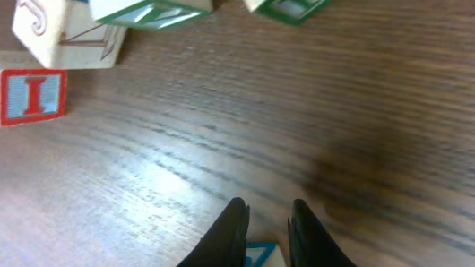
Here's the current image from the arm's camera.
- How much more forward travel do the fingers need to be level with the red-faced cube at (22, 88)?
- around 6.0 centimeters
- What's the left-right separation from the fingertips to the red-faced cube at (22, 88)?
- left: 12.0 centimeters
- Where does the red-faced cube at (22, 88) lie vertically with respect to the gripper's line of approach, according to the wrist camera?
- up: 2.1 centimeters
